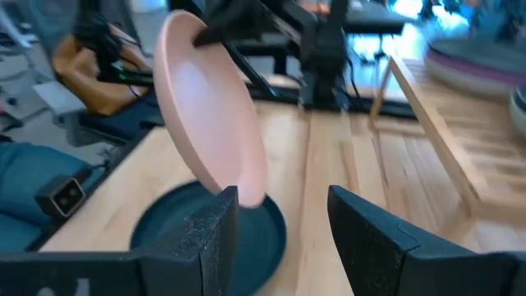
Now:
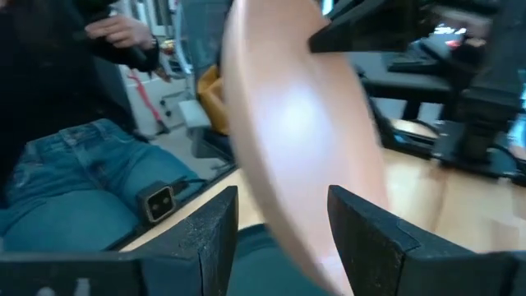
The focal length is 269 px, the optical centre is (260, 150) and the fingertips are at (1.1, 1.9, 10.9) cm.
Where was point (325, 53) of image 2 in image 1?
[206, 45]
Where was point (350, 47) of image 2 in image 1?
[222, 38]
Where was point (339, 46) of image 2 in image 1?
[214, 40]
